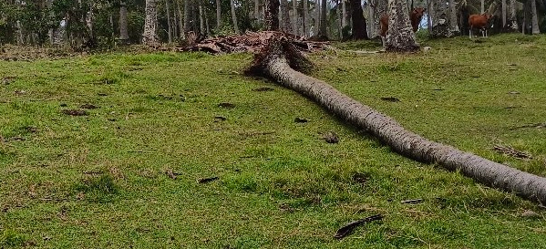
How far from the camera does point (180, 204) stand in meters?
4.60

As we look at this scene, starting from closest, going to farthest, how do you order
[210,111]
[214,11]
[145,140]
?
[145,140]
[210,111]
[214,11]

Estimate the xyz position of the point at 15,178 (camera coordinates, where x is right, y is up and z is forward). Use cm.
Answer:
(-218, -46, 501)

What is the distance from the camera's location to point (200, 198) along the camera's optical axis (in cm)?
476

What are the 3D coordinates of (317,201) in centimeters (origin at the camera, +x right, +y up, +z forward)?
(30, -56, 477)

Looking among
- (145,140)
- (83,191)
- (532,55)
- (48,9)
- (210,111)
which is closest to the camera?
(83,191)

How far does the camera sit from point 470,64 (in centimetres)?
1245

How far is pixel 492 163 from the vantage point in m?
5.24

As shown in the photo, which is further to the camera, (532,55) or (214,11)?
(214,11)

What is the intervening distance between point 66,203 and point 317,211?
6.01ft

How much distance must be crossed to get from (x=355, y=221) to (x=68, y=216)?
1.95 m

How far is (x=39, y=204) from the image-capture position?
444cm

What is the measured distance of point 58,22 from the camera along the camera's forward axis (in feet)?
56.6

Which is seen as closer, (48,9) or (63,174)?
(63,174)

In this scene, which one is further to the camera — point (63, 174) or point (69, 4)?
point (69, 4)

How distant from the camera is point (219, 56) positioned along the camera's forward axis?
13.6 meters

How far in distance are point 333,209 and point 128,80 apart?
6.41m

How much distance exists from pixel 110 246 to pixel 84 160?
2.02 m

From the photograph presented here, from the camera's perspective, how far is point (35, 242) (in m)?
3.77

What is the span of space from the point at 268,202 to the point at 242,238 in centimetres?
73

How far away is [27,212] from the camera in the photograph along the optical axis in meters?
4.26

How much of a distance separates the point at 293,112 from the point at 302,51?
219 inches

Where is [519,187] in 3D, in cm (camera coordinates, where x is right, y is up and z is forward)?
(167, -44, 486)
